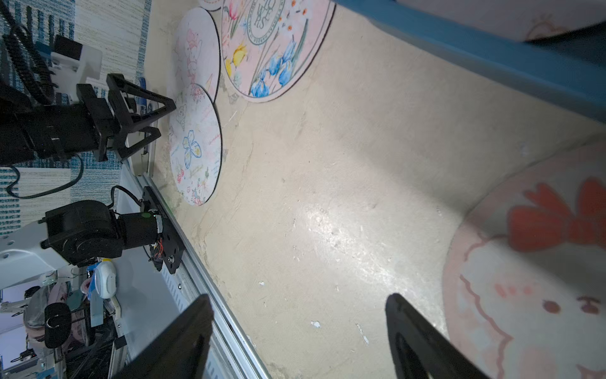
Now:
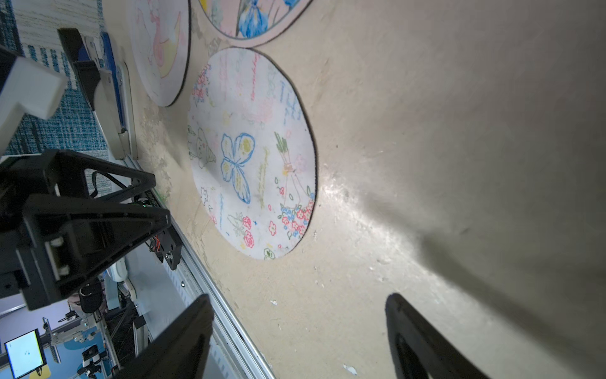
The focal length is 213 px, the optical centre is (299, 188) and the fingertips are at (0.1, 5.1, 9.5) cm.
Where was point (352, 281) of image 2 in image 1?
[317, 251]
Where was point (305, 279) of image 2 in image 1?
[286, 257]
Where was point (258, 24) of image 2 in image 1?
[263, 91]
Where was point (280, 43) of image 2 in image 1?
[276, 102]
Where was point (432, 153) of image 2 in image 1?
[358, 164]
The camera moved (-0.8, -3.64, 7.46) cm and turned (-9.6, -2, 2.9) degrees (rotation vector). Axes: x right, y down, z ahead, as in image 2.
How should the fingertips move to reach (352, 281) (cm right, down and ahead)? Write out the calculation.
In image 1: (317, 251)
Lens distortion: small
Corrected for the turn = (317, 251) rotated by (9.6, 2, -2.9) degrees = (326, 213)
Disparity in y = 213 - 281 = -68 px
Pixels from centre = 213 - 188 = 25 px
Depth = (focal length * move down - pixels from centre * move ahead) / disparity = (213 * (-3.64) - 25 * 7.46) / (-68) = (-775.32 - 186.5) / (-68) = -961.82 / (-68) = 14.1 cm
Right of the camera ≈ 3.5 cm
Down from the camera ≈ 5.8 cm
Offset = (right, down, depth) - fingertips = (3.5, 5.8, 14.1) - (0.1, 5.1, 9.5) = (3.4, 0.7, 4.6) cm
Between the fingers? no
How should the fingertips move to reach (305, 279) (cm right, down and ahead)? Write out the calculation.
In image 1: (286, 257)
Lens distortion: small
Corrected for the turn = (286, 257) rotated by (9.6, 2, -2.9) degrees = (296, 220)
Disparity in y = 220 - 279 = -59 px
Pixels from centre = 220 - 188 = 32 px
Depth = (focal length * move down - pixels from centre * move ahead) / disparity = (213 * (-3.64) - 32 * 7.46) / (-59) = (-775.32 - 238.72) / (-59) = -1014.04 / (-59) = 17.2 cm
Right of the camera ≈ 0.5 cm
Down from the camera ≈ 6.8 cm
Offset = (right, down, depth) - fingertips = (0.5, 6.8, 17.2) - (0.1, 5.1, 9.5) = (0.4, 1.7, 7.7) cm
Between the fingers? no
